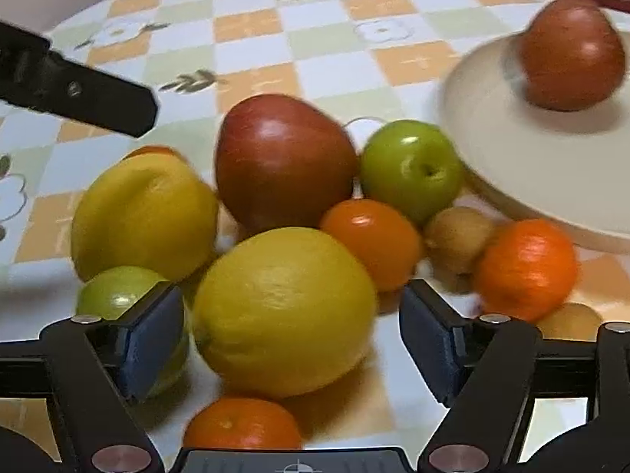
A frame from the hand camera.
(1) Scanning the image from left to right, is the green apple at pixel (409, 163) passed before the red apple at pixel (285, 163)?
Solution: no
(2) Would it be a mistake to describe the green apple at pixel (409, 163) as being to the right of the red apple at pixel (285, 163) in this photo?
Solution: no
